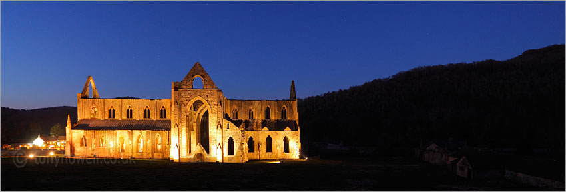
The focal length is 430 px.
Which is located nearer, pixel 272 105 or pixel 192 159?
pixel 192 159

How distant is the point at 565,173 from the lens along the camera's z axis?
31.4 meters

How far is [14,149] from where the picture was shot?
198ft

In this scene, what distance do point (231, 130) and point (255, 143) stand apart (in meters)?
6.29

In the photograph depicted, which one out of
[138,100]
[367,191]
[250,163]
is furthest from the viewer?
[138,100]

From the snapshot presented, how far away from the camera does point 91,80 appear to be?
58.2m

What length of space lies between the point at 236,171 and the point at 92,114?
2574 cm

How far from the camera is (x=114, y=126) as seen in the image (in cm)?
5262

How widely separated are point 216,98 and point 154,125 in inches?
397

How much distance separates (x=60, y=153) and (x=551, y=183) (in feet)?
173

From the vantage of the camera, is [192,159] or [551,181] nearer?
[551,181]

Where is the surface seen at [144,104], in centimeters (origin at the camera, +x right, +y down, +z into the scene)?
(-1771, 106, 5534)

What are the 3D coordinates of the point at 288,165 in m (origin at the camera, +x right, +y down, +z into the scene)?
(0.59, 7.21, 45.38)

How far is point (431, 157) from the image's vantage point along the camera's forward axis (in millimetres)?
51062

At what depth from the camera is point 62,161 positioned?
44750 millimetres

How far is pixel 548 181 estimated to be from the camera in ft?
96.9

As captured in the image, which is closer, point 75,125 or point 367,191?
point 367,191

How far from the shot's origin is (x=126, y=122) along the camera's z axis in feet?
177

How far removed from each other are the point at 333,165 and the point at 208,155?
45.8ft

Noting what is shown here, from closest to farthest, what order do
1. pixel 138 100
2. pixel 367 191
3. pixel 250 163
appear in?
pixel 367 191
pixel 250 163
pixel 138 100

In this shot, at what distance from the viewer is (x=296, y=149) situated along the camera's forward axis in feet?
176

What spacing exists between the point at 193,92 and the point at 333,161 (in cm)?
1858

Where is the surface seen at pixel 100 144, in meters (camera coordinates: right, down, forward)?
(-21.58, 5.72, 51.41)
